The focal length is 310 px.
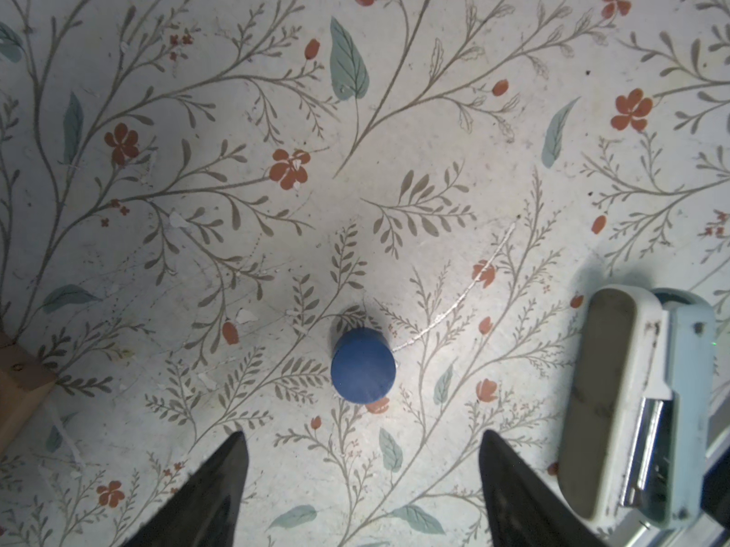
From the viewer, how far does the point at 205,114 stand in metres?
0.14

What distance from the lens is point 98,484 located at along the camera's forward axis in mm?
156

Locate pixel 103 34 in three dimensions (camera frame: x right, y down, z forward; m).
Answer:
(-0.115, -0.098, 0.134)

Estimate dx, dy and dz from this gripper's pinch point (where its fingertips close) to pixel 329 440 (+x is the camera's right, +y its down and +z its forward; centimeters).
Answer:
(-1.7, 3.0, 6.5)

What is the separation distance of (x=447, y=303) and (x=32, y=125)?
8.10 inches

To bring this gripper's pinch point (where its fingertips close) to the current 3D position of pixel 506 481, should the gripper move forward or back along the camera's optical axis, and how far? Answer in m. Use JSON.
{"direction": "back", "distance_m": 0.017}

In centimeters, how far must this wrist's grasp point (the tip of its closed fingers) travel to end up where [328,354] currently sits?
6.4

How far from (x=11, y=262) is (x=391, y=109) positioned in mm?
190

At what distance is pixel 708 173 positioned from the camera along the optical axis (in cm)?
15.1

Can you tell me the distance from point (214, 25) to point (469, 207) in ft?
0.45

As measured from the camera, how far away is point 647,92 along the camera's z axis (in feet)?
0.48

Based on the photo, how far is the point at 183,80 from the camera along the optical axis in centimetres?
13.7

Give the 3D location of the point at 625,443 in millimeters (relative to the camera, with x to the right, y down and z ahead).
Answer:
(113, 69, 134)

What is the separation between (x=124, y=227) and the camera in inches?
5.64

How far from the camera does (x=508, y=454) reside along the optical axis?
8.2 cm

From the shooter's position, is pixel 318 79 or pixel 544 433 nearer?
pixel 318 79

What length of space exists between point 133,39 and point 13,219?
95mm

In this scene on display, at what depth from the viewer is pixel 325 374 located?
0.15m

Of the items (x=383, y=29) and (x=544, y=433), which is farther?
(x=544, y=433)

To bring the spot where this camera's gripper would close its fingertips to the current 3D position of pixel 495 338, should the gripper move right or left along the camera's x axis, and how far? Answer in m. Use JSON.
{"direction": "right", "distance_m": 0.067}

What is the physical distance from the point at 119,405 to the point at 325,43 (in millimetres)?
190

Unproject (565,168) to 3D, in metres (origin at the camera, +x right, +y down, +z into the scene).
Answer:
(0.096, -0.047, 0.148)

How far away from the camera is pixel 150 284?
147 mm

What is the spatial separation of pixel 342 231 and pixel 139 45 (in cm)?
11.7
